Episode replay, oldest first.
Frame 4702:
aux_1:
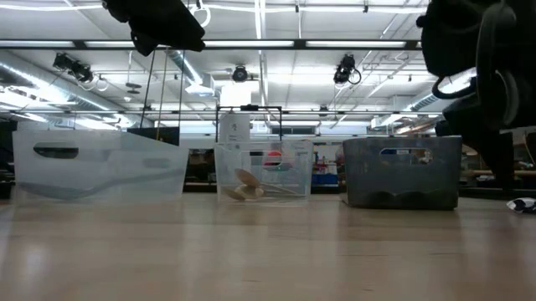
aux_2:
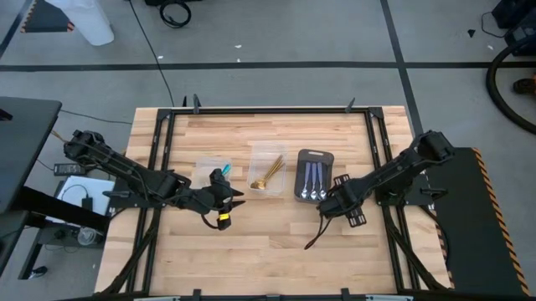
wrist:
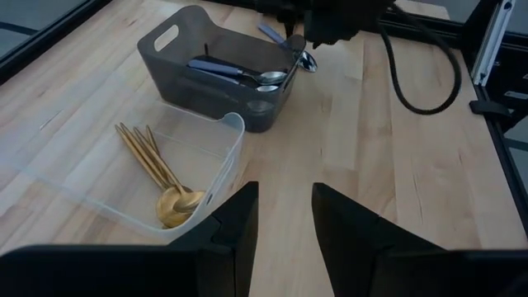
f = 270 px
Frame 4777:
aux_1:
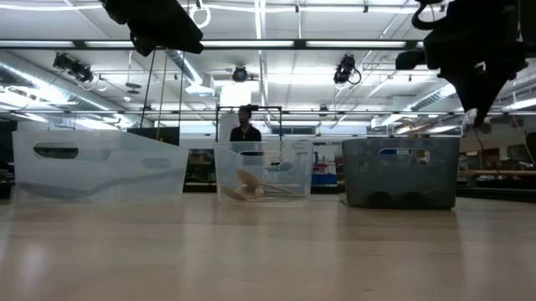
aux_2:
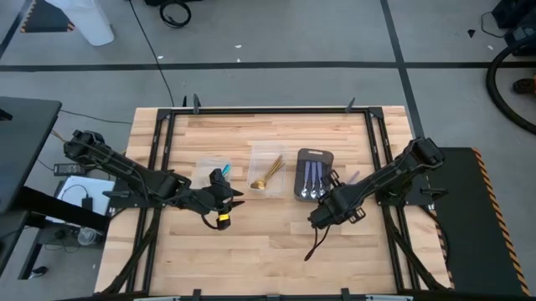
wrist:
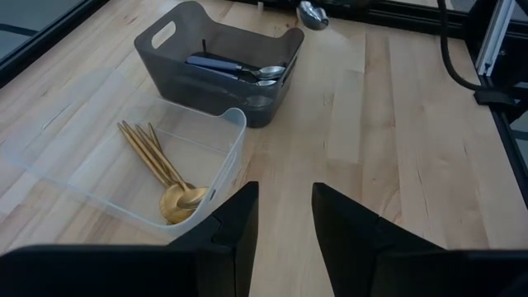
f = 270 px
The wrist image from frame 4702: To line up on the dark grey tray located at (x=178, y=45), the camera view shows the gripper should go up.
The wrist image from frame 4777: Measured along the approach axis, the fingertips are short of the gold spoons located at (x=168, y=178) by 16.5 centimeters.
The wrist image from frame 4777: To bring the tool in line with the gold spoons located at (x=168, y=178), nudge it left.
